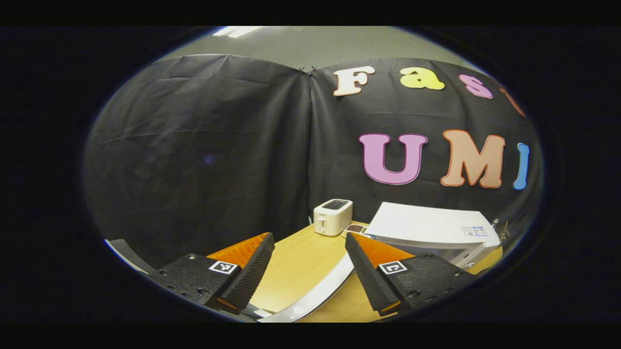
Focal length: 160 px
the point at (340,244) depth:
60.6 cm
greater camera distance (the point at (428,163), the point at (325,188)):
the point at (325,188)
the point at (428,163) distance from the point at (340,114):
55.0 cm
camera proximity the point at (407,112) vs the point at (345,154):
the point at (407,112)
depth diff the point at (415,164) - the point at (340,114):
-21.1 cm
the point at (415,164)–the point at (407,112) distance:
29.0 cm
